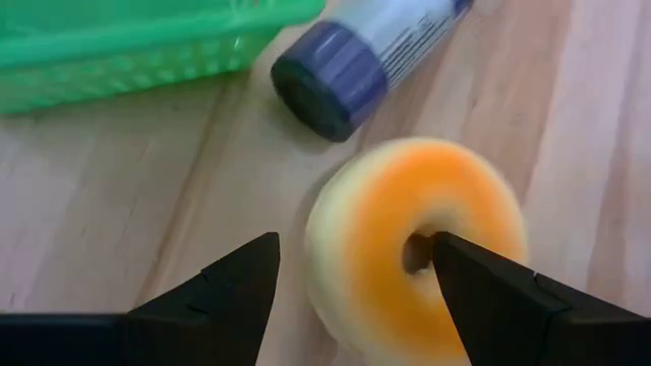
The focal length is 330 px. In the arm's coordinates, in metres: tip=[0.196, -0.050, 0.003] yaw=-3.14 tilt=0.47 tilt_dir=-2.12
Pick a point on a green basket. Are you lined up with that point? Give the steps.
Green basket: pixel (89, 49)
Spot straight below the gripper: (359, 243)
Error right in the image ≈ -0.067 m
Error up in the image ≈ 0.043 m
Image right, in the arm's axes = (cos(yaw), sin(yaw)) = (cos(-3.14), sin(-3.14)) = (-1.000, -0.002)
Image up, in the arm's axes = (-sin(yaw), cos(yaw)) = (0.002, -1.000)
Move = error right · image right + error up · image up = -0.067 · (-1.000, -0.002) + 0.043 · (0.002, -1.000) = (0.067, -0.043) m
Target = tip + move = (0.196, -0.050) + (0.067, -0.043) = (0.263, -0.093) m
Length of the move = √(0.067² + (-0.043)²) = 0.080 m
Lined up (within 0.02 m)? 0.080 ≥ 0.02, so no
